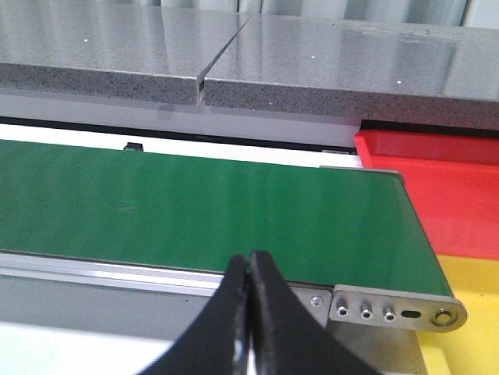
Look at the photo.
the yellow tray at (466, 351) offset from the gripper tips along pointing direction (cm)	12.3
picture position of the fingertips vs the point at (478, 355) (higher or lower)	higher
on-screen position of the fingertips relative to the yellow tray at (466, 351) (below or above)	above
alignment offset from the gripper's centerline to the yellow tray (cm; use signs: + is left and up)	(-15.6, -14.5)
